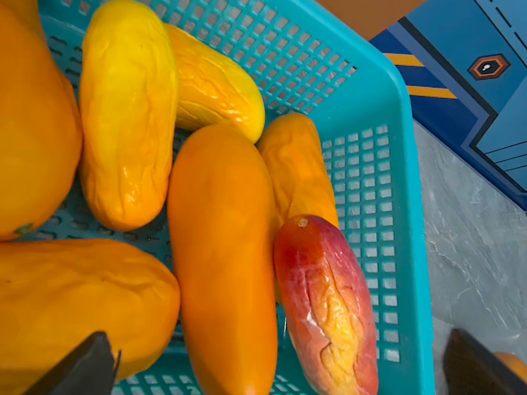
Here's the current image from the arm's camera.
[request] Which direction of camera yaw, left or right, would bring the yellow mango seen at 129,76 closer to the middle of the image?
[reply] left
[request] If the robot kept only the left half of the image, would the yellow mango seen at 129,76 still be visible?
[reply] yes
